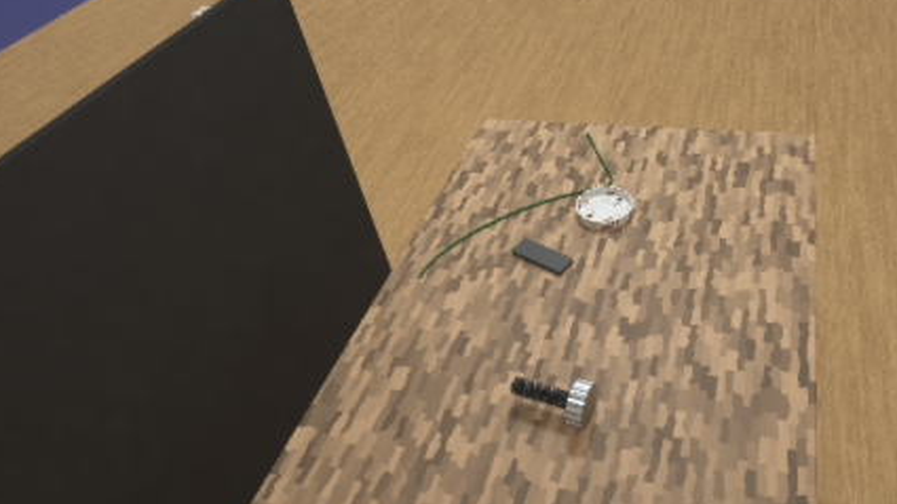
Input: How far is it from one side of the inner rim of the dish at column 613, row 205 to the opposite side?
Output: 7 centimetres
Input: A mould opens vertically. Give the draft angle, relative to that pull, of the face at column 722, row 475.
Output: 90°
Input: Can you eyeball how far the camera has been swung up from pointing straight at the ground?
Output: 49°
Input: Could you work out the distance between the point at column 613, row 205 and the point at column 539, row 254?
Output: 14 centimetres
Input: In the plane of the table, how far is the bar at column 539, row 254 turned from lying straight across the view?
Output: 44°
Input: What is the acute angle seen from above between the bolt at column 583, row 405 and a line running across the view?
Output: 29°
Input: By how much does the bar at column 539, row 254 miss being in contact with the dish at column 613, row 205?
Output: 6 centimetres
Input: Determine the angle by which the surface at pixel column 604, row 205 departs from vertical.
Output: 88°
